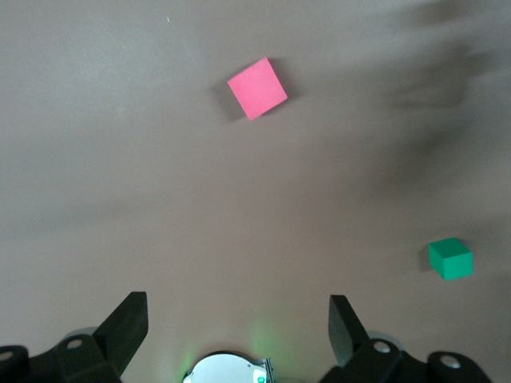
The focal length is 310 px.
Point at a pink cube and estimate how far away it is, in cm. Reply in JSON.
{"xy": [256, 87], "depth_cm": 40.5}
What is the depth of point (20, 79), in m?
0.448
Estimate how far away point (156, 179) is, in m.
0.512
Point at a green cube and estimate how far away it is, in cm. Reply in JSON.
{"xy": [449, 255], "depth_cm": 53.4}
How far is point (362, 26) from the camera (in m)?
0.432
